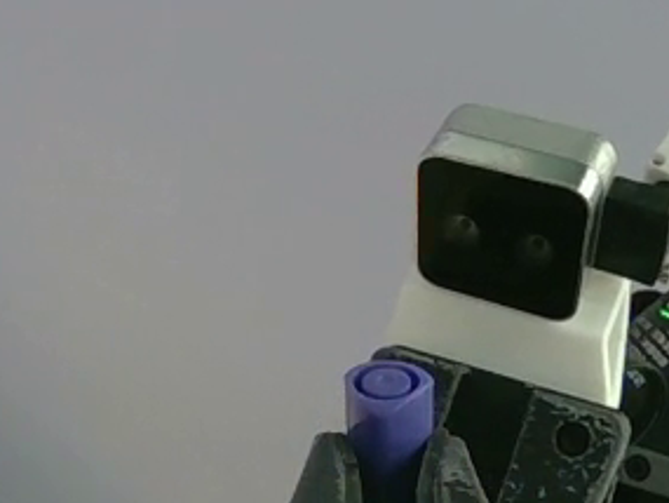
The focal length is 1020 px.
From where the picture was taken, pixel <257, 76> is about 72.7 cm away.
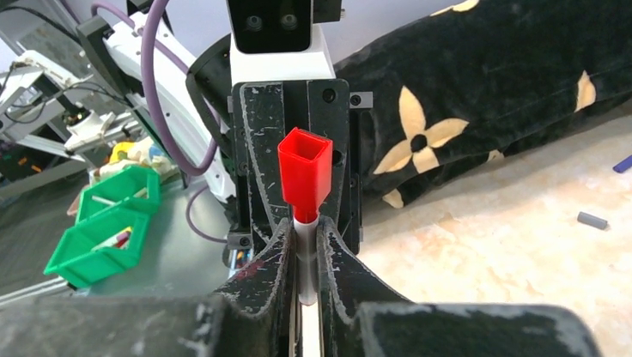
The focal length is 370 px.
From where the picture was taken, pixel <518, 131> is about 51.6 cm away.
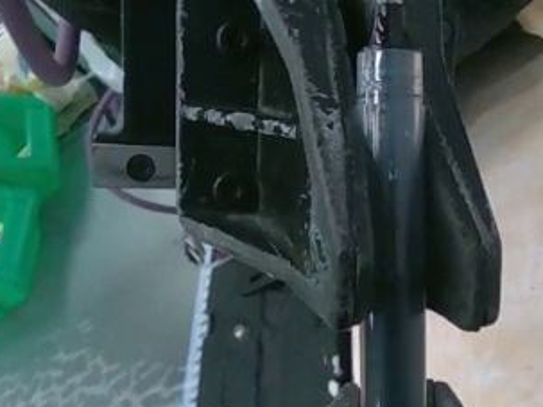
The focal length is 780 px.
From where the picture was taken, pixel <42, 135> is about 89.2 cm away.
